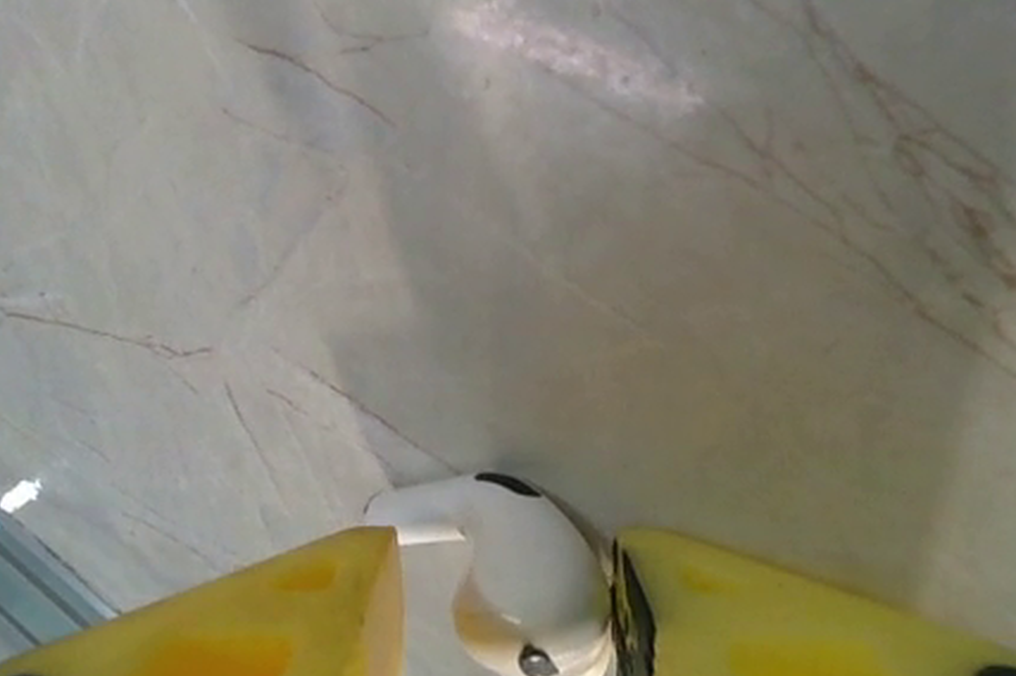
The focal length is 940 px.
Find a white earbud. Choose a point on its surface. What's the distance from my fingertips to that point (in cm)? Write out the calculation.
Where the fingertips would meet: pixel (505, 577), depth ≈ 9.3 cm
White earbud: pixel (522, 574), depth ≈ 9.1 cm
Forward = object depth - fingertip depth = 9.1 - 9.3 = -0.2 cm
Right of the fingertips ≈ 0.2 cm
Down from the fingertips ≈ -0.1 cm
Straight-line distance = √(forward² + right² + down²) = √((-0.2)² + 0.2² + (-0.1)²) = 0.3 cm
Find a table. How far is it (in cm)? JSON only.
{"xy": [741, 8], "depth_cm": 6.4}
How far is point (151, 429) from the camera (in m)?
0.14
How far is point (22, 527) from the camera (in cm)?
19.0
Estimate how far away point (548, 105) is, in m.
0.08
